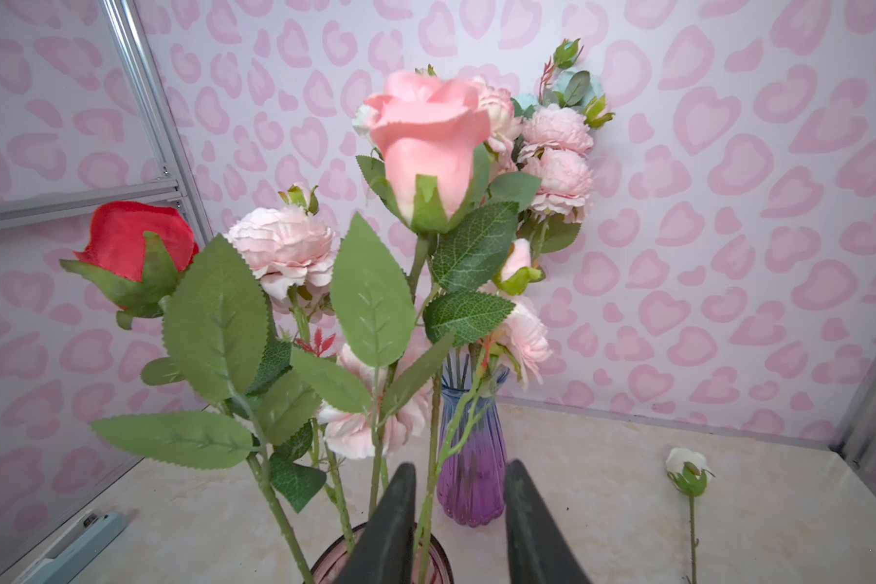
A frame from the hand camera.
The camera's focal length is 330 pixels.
In a NumPy image array indexed as img[row, col] with row 0 at the top, is the row index of the purple-blue vase smaller than that of the pink rose @ <428, 131>?
no
Applying a synthetic depth-of-field filter focused right near the lens, which would lose more detail, the pink rose @ <428, 131> or the purple-blue vase?
the purple-blue vase
If a portrait-mode effect kept the foreground crisp and blurred the background, which of the purple-blue vase or the pink rose @ <428, 131> would end up blurrier?
the purple-blue vase
If detections are sorted by top-left-origin y in descending order, which comes first, the purple-blue vase or the pink rose @ <428, 131>?
the purple-blue vase
